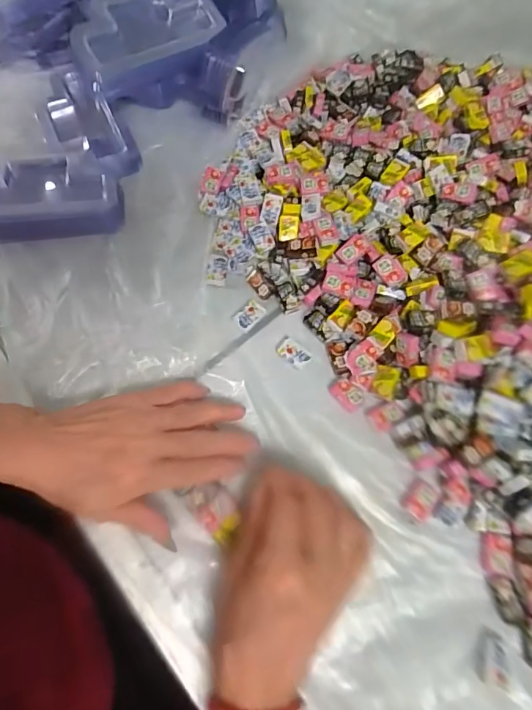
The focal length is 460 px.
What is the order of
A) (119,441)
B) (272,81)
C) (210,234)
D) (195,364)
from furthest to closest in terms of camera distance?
(272,81)
(210,234)
(195,364)
(119,441)

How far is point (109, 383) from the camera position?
0.37m

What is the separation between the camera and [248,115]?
1.464 ft

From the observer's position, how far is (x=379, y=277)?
0.39m

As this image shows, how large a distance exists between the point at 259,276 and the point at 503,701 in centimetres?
34.0

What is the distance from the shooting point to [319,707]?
308 mm

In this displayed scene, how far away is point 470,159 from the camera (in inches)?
16.20

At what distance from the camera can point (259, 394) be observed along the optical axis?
369mm

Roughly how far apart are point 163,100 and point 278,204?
0.19 meters

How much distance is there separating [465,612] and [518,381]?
16.4 centimetres

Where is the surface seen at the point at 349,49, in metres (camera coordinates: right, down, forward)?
(0.088, -0.321, 0.458)

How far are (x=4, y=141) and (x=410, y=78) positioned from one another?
405 millimetres

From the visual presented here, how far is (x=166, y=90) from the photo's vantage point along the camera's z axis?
448 millimetres

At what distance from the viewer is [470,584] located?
1.125ft

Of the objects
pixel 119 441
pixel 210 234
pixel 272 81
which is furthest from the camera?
pixel 272 81

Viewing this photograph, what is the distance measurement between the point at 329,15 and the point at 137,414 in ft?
1.43

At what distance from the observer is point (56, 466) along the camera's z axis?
12.10 inches

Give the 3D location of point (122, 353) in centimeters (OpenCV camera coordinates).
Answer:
(-11.6, -0.2, 36.6)

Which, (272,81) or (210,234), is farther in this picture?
(272,81)

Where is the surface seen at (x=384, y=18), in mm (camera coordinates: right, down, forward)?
(120, -342, 442)

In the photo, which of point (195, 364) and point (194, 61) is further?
point (194, 61)

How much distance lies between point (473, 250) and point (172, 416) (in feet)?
0.89

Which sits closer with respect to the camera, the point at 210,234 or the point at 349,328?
the point at 349,328
